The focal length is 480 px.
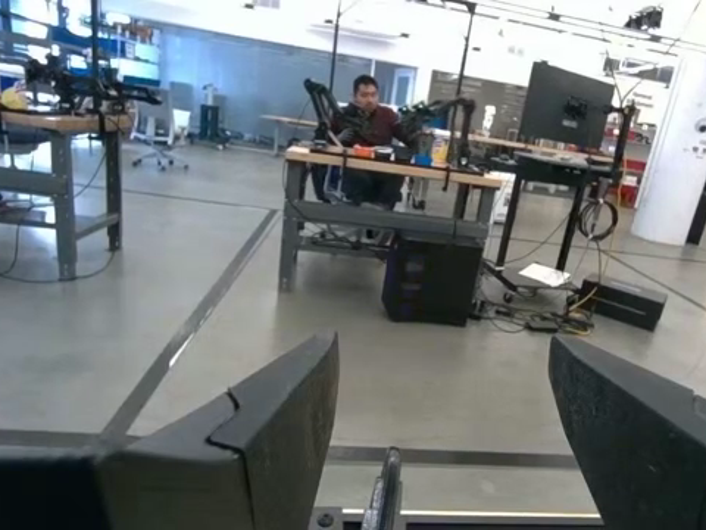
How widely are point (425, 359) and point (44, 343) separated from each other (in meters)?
1.053

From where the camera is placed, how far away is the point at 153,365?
1308 mm

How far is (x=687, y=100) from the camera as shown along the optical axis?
10.491ft

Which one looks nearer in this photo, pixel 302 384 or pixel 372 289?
pixel 302 384

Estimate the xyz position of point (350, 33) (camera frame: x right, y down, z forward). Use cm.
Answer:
(-0.9, -184.4, 381.0)

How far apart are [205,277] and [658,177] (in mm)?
3208

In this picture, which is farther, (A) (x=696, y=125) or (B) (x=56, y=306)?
(A) (x=696, y=125)

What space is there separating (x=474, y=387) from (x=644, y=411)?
133.4 centimetres

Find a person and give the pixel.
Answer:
[364, 109]

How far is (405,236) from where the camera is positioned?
1.570 m

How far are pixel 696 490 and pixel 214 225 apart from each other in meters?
2.368

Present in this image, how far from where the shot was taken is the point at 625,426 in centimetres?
7.2

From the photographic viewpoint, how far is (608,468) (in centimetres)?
7.8

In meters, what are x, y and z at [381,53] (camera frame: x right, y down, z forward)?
(0.240, -1.708, 3.850)

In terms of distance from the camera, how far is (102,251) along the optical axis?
1944 mm

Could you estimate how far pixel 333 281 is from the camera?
1.974m

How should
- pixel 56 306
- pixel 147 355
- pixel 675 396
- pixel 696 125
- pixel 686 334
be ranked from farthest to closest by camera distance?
pixel 696 125
pixel 686 334
pixel 56 306
pixel 147 355
pixel 675 396

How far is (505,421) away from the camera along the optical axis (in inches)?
46.55
